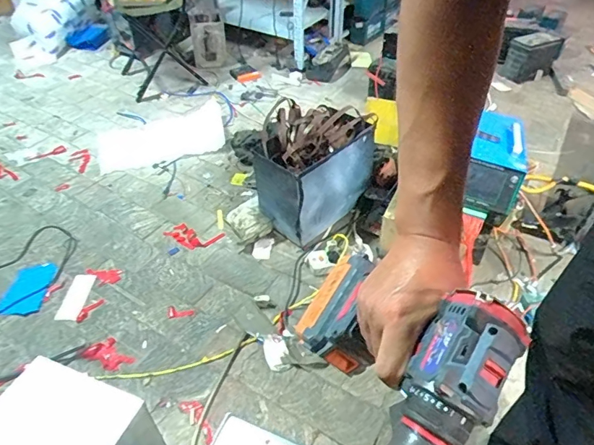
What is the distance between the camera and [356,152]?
132.8 cm

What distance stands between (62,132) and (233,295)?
4.329ft

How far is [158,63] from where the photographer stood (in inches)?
91.34

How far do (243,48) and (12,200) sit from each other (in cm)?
144.1

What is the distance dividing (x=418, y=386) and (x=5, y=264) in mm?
1462

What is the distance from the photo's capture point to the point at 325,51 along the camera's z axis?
2.329 m

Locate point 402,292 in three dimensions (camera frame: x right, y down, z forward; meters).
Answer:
(0.088, 0.059, 0.367)

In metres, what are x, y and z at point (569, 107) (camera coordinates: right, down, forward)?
(1.292, -0.544, 2.037)

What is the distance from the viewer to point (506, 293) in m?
1.232

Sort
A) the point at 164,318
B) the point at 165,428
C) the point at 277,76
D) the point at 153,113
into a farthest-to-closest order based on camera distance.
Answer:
the point at 277,76 → the point at 153,113 → the point at 164,318 → the point at 165,428

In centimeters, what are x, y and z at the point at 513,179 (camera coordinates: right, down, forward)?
(55.9, -11.1, 111.7)

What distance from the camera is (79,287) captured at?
131.1 cm

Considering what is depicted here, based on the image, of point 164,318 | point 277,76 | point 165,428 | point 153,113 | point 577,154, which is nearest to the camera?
point 165,428

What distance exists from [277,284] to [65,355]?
0.563 metres

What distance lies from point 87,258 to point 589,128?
6.691 ft

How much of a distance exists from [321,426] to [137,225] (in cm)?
90.2

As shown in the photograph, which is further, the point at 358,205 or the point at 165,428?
the point at 358,205

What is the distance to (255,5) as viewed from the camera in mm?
2292

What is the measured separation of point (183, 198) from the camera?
5.215 feet

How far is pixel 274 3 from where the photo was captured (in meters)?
2.237

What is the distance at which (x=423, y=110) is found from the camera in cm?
36.6

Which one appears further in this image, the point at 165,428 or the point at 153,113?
the point at 153,113

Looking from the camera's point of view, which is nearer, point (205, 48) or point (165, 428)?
point (165, 428)
